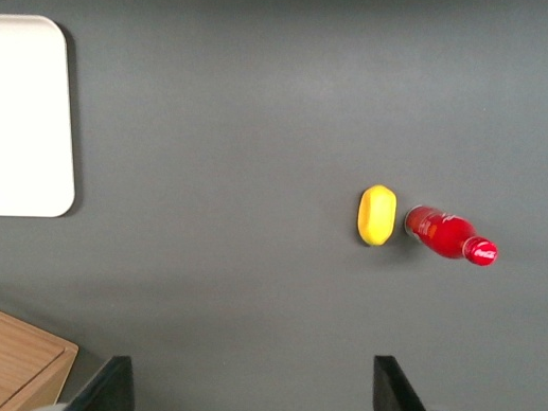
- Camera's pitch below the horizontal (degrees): 84°
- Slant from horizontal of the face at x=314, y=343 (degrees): 0°
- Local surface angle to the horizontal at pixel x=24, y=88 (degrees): 0°
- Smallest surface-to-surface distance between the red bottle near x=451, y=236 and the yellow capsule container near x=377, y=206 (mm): 19 mm
